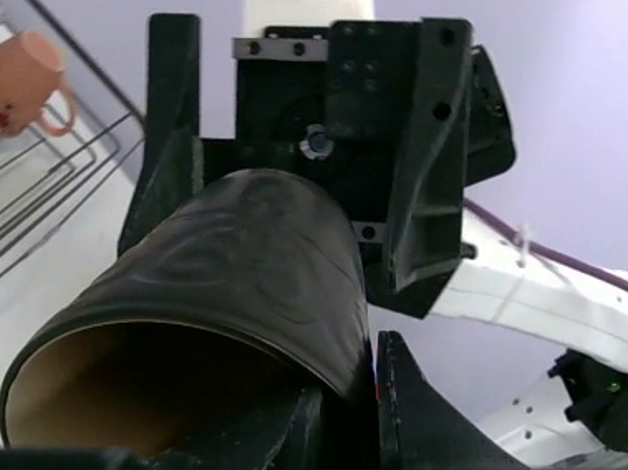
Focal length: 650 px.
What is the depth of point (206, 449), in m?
0.079
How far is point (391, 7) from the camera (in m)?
0.751
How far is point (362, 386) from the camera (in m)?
0.106
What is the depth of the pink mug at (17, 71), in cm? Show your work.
Physical size ≈ 8.4 cm
Opposite edges: (6, 41), (38, 125)
Size in the image = √((38 - 6)² + (125 - 41)²) = 90 px
Depth = focal length × physical size / size in the image = 650 × 8.4 / 90 = 60.7 cm
